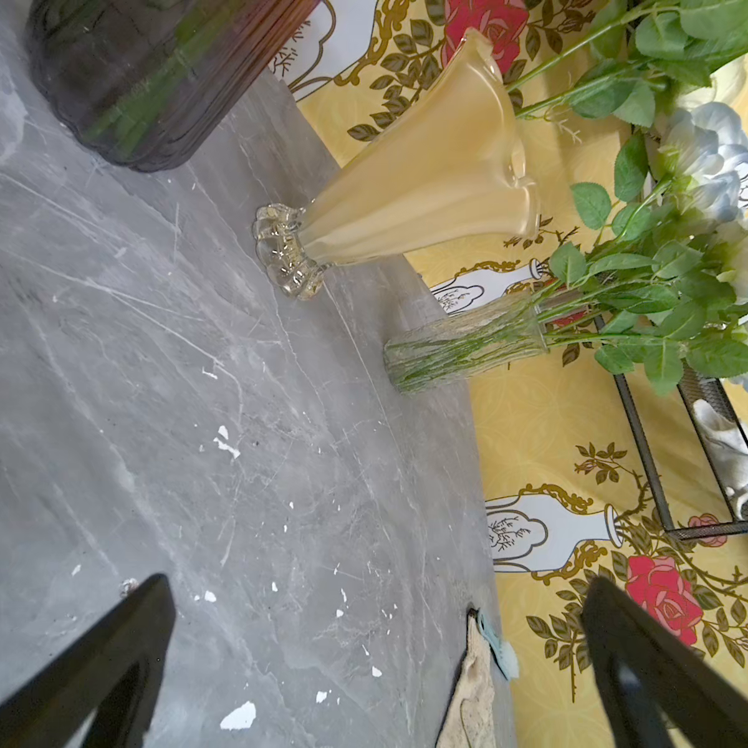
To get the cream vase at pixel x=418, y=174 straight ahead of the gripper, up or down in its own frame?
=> Up
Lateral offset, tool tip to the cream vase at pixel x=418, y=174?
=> Right 3.4 centimeters
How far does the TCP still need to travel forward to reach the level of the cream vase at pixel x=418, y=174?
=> 26.5 centimeters
